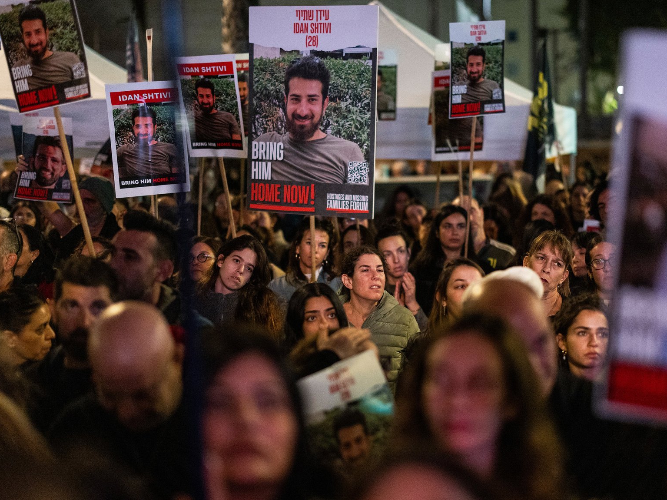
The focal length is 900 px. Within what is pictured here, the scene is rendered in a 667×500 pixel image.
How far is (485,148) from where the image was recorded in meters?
10.9

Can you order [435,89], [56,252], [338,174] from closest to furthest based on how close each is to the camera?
[338,174] → [56,252] → [435,89]

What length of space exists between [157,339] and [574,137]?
40.0 feet

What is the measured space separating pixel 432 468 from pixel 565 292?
163 inches

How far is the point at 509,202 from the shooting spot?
10599 mm

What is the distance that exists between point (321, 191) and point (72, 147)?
11.9 feet

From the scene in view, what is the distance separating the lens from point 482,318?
226 cm

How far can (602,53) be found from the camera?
35195 mm

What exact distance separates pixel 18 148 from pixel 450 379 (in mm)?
6861

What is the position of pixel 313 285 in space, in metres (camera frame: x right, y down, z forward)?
(-0.09, 0.17, 4.39)

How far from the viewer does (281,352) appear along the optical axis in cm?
252

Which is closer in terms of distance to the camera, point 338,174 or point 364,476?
point 364,476

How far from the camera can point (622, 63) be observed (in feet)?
7.25

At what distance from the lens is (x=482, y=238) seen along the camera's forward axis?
8.08m

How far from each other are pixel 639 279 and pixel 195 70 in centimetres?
520

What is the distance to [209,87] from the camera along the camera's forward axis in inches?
269

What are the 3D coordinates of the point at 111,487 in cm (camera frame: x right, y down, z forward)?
(-49, 52, 202)

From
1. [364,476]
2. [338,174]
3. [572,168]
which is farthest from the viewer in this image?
[572,168]

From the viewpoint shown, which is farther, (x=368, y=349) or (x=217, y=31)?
(x=217, y=31)

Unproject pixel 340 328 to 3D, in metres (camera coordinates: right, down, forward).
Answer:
(0.04, 0.37, 4.25)

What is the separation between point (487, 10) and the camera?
835 inches

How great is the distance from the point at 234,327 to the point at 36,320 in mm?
2060

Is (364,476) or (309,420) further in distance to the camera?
(309,420)
